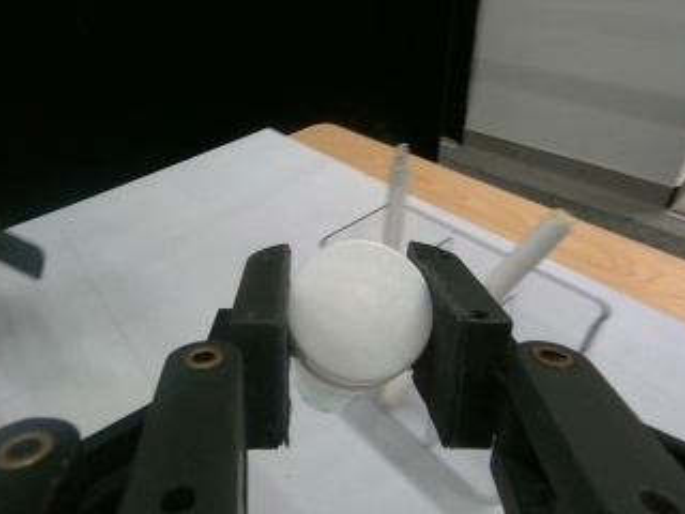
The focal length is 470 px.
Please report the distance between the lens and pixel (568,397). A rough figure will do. 6 centimetres.
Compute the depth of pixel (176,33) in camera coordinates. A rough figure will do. 92 centimetres.
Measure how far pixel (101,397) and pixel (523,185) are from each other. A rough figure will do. 166 centimetres.
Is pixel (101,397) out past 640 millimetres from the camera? Nope.
